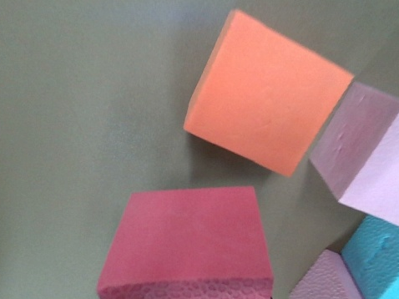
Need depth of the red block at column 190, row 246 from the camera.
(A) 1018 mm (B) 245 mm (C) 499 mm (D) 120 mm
D

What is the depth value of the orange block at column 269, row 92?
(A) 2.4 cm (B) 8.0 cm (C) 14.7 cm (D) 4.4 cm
C

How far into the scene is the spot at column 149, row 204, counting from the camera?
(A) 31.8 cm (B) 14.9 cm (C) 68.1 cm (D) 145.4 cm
B

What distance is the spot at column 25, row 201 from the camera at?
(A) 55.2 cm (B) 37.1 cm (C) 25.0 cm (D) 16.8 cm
C

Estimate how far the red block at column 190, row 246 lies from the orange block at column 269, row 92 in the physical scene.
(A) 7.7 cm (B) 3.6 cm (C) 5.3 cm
A

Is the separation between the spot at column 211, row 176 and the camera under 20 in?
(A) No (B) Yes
B

